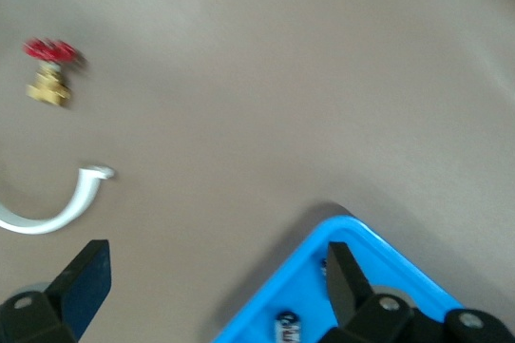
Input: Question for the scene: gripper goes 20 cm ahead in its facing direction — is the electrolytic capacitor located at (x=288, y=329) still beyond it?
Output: Yes
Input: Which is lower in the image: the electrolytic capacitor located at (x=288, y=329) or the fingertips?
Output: The electrolytic capacitor located at (x=288, y=329)
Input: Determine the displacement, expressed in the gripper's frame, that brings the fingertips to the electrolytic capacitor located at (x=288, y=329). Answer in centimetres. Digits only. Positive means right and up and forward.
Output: (6.5, -20.4, 24.9)
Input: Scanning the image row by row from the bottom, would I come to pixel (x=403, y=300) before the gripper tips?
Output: Yes
